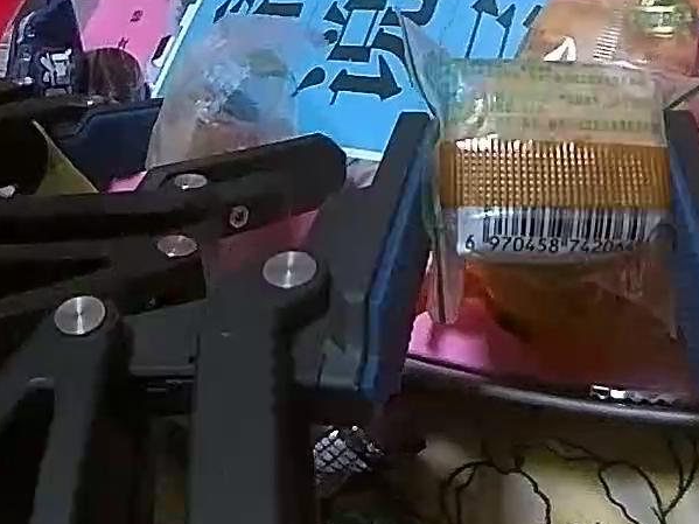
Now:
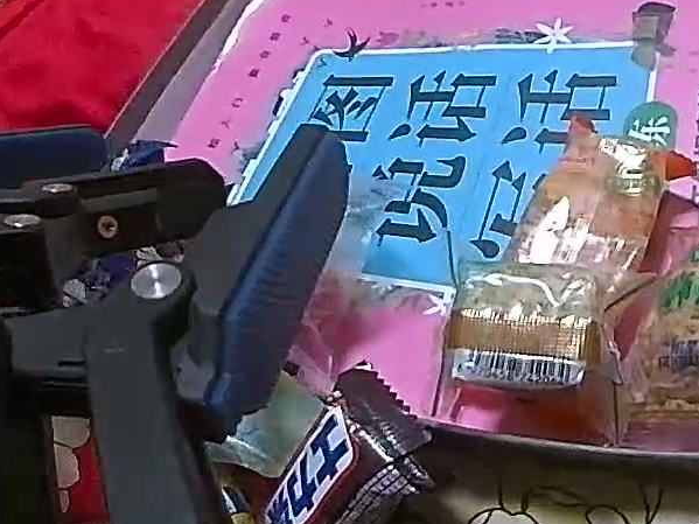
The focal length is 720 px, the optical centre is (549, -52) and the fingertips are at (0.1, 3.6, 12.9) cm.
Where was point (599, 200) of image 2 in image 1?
[616, 41]
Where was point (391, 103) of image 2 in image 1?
out of view
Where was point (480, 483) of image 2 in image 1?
[459, 434]
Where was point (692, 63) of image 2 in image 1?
out of view
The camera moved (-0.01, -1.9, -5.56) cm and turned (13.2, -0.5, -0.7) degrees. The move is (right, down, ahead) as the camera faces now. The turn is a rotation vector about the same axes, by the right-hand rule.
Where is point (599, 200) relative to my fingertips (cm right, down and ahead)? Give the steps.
In image 1: (616, 41)
Lens distortion: too large to triangulate
Depth by eye ~ 20.1 cm
Right of the camera ~ 1.4 cm
Down from the camera ~ 7.3 cm
From the fingertips = (right, down, depth) - fingertips = (1.4, 7.3, 20.1) - (0.1, 3.6, 12.9) = (1.3, 3.7, 7.2) cm
Is that point where the fingertips would close? no
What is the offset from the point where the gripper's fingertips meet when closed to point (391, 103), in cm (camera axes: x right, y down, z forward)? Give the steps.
In image 1: out of view, so can't triangulate
Depth by eye ~ 29.4 cm
Right of the camera ~ -6.7 cm
Down from the camera ~ 6.5 cm
From the fingertips = (right, down, depth) - fingertips = (-6.7, 6.5, 29.4) - (0.1, 3.6, 12.9) = (-6.8, 2.9, 16.5) cm
Is that point where the fingertips would close? no
